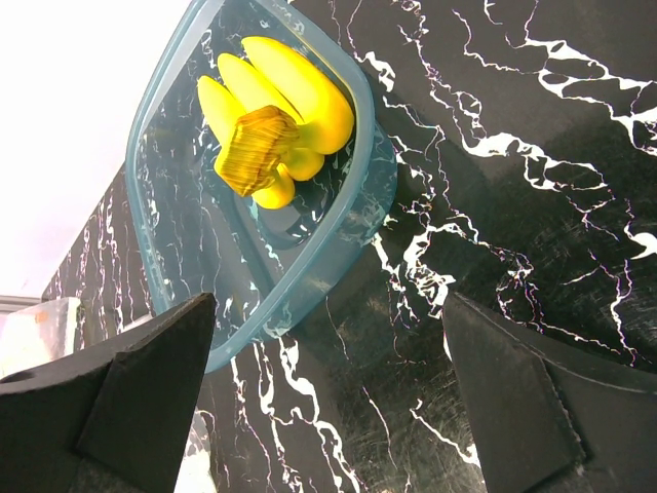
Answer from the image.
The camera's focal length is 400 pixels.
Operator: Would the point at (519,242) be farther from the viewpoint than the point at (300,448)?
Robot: No.
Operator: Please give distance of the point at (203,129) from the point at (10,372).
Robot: Roughly 0.511m.
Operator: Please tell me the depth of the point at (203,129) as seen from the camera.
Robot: Roughly 0.519m.
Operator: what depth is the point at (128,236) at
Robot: Roughly 0.623m.
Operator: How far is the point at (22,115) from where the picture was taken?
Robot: Roughly 0.593m.
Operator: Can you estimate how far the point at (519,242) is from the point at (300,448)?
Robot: Roughly 0.218m.
